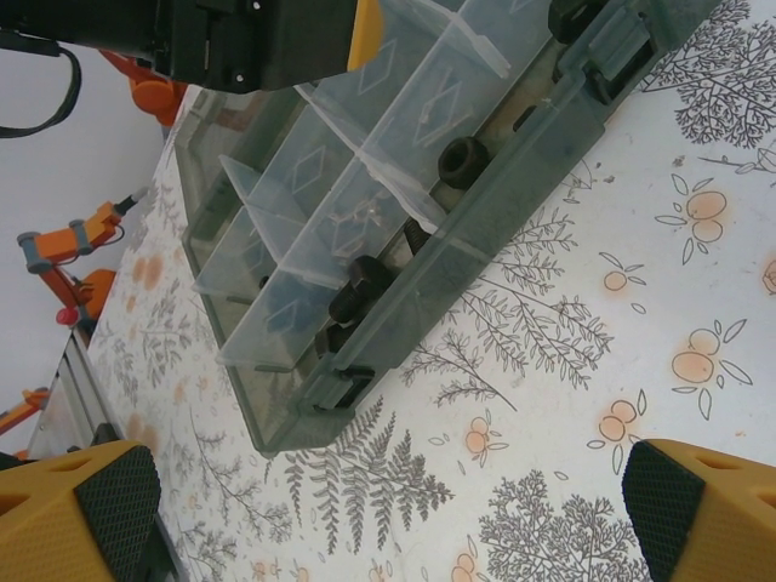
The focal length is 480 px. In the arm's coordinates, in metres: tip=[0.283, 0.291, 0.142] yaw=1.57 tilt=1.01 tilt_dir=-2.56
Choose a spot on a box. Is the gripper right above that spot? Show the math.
Box: at (497, 212)
Going straight down, the gripper lands at: (607, 455)
Error right in the picture ≈ -0.020 m
Error up in the picture ≈ 0.099 m
Picture right, in the arm's axes = (cos(yaw), sin(yaw)) = (cos(1.57), sin(1.57)) = (0.001, 1.000)
Picture up, in the arm's axes = (-sin(yaw), cos(yaw)) = (-1.000, 0.001)
Move = error right × picture right + error up × picture up = -0.020 × (0.001, 1.000) + 0.099 × (-1.000, 0.001) = (-0.099, -0.020) m
New position = tip + move = (0.283, 0.291) + (-0.099, -0.020) = (0.184, 0.271) m
Distance to move = √((-0.099)² + (-0.020)²) = 0.101 m
Lined up (within 0.02 m)? 0.101 ≥ 0.02, so no
